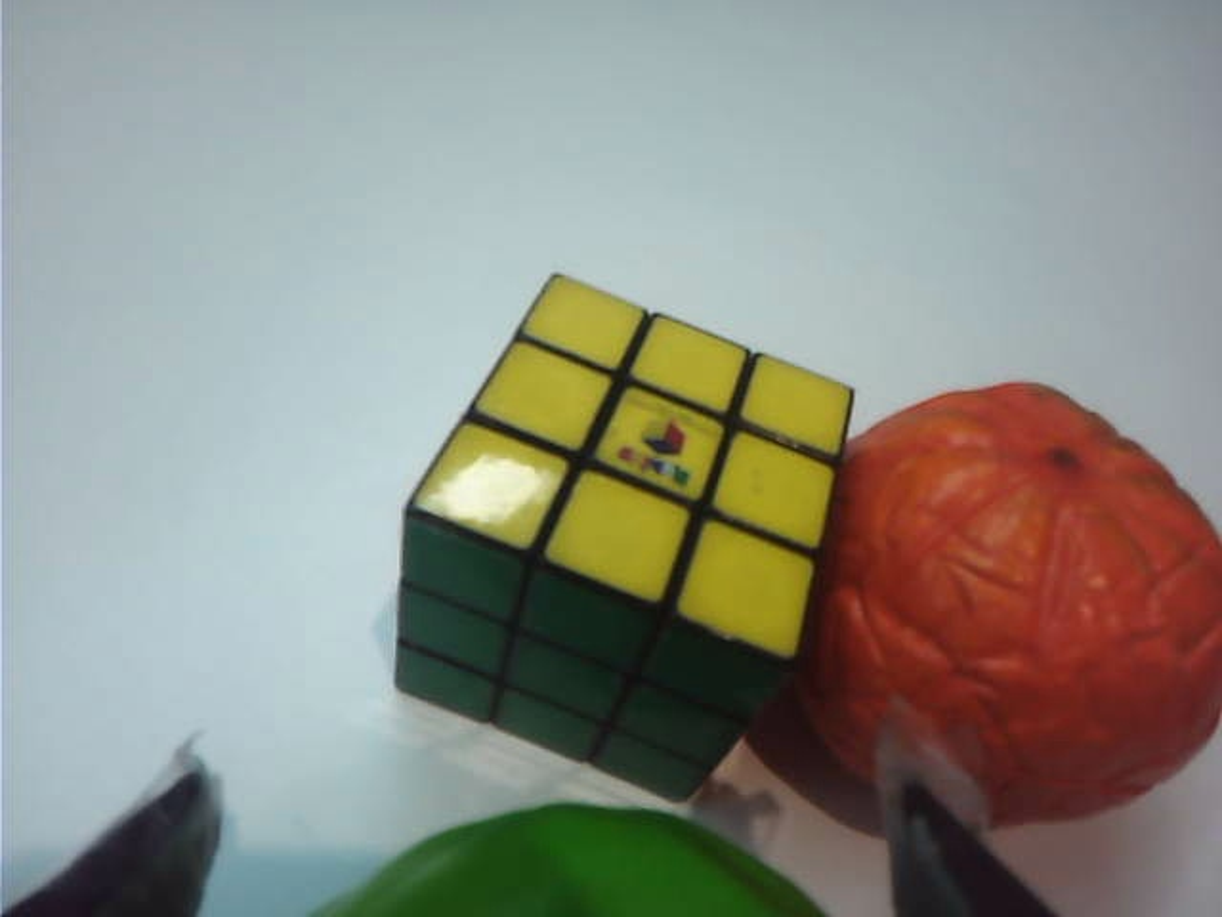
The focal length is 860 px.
[request] If a laser pointer's dot moved from the fruit near [1020, 591] to the cube near [617, 516] on a screen displaying this picture, would it travel left or right?
[reply] left
[request] If the cube near [617, 516] tows the fruit near [1020, 591] behind it, which way is the pair heading in the image, left or right?
[reply] left
